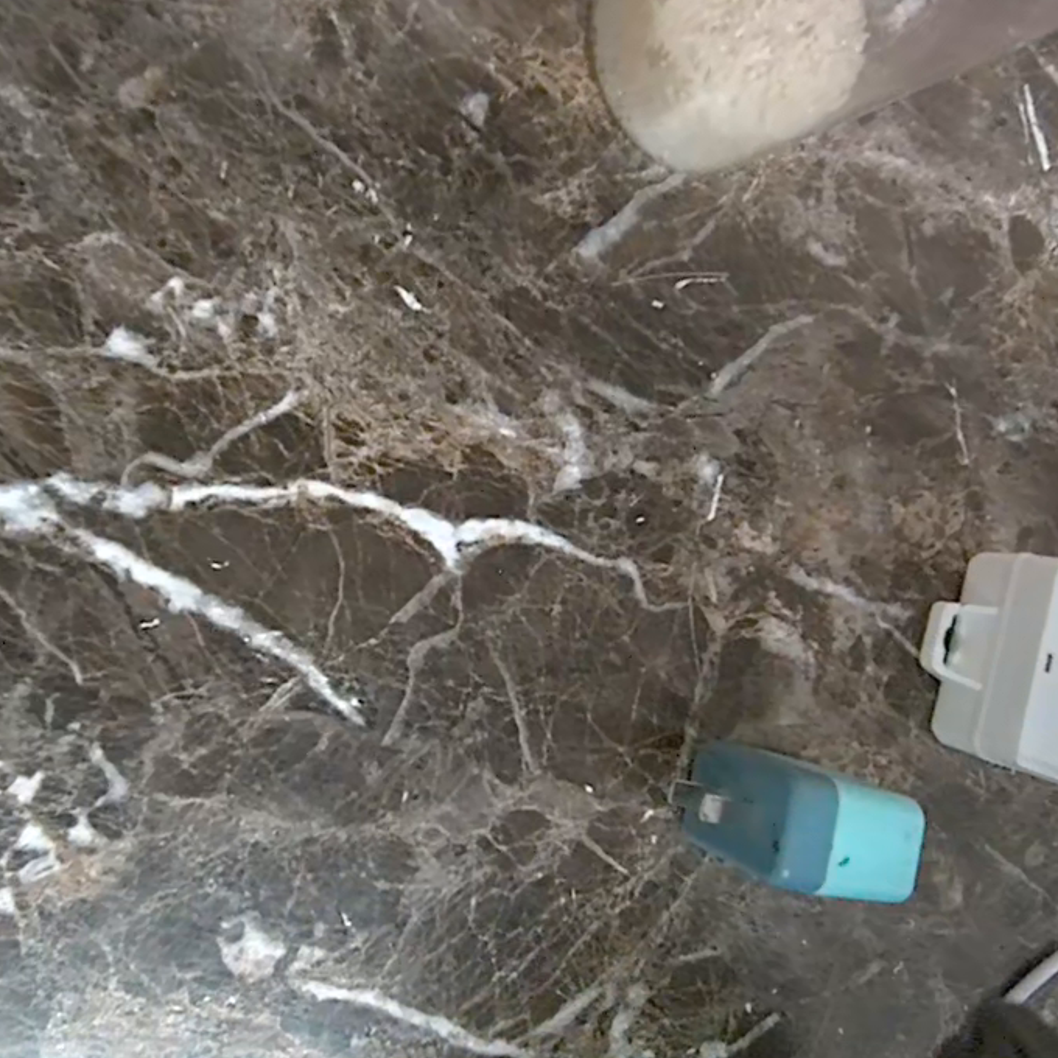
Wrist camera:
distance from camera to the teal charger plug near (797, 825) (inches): 10.0
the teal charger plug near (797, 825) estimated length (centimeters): 6.2
